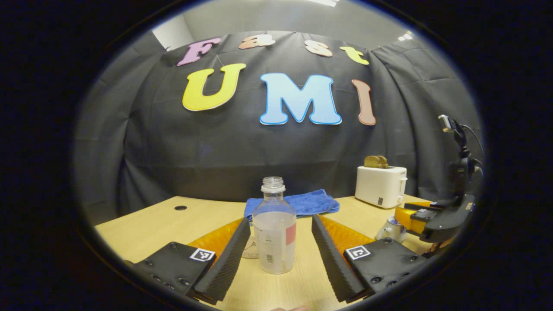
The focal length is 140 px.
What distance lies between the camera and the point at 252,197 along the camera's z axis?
602 mm

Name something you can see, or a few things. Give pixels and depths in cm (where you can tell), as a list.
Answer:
- bench (173, 224): 31.8 cm
- teapot (391, 229)

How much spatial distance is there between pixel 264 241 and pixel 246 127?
20.48 inches

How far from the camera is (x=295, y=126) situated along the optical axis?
589 millimetres

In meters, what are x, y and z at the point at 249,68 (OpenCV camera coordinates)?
(-0.148, -0.549, 0.583)

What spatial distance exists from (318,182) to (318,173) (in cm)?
5.1

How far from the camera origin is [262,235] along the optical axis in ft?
0.537

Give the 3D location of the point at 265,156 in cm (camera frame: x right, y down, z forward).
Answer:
(-4.7, -0.9, 58.6)

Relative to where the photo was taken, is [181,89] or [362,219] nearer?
[362,219]

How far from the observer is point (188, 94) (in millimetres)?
561

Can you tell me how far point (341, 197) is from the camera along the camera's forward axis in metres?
0.614

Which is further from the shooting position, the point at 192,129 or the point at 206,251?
the point at 192,129

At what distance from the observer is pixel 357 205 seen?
0.484 meters

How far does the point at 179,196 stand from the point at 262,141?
0.596 metres

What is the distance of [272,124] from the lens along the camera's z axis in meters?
0.580

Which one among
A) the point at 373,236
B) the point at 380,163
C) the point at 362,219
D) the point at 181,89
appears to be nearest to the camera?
the point at 373,236

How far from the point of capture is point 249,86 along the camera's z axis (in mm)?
581

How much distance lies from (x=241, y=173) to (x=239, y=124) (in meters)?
0.245
